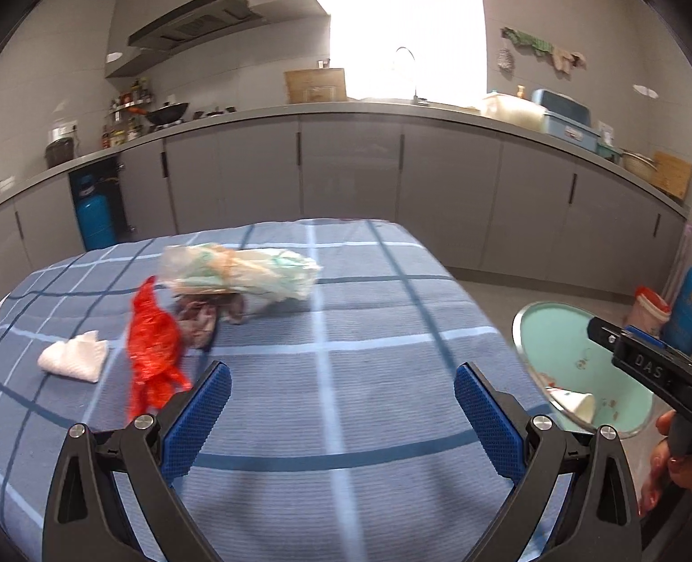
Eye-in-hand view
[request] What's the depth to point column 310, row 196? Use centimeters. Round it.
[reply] around 120 cm
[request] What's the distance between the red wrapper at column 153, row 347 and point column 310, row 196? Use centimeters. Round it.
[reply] around 111 cm
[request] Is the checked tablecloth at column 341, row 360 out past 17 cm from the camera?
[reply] yep
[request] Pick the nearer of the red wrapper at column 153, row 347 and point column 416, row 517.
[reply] point column 416, row 517
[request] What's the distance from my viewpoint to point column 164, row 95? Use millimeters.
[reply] around 1473 mm
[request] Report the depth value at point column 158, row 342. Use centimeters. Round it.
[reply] around 19 cm
